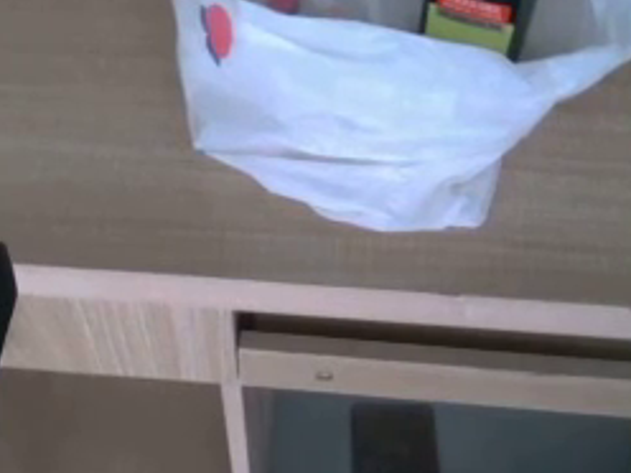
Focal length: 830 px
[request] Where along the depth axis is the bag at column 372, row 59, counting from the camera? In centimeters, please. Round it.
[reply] Approximately 38 cm.
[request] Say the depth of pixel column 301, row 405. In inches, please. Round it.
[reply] 45 in, roughly.
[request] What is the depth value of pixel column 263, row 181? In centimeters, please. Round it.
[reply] The camera is 44 cm from pixel column 263, row 181.
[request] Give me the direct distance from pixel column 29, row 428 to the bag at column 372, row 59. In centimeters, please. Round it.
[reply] Looks like 74 cm.
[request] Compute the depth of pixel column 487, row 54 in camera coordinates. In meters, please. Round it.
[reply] That's 0.39 m.
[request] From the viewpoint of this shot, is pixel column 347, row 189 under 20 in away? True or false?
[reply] true
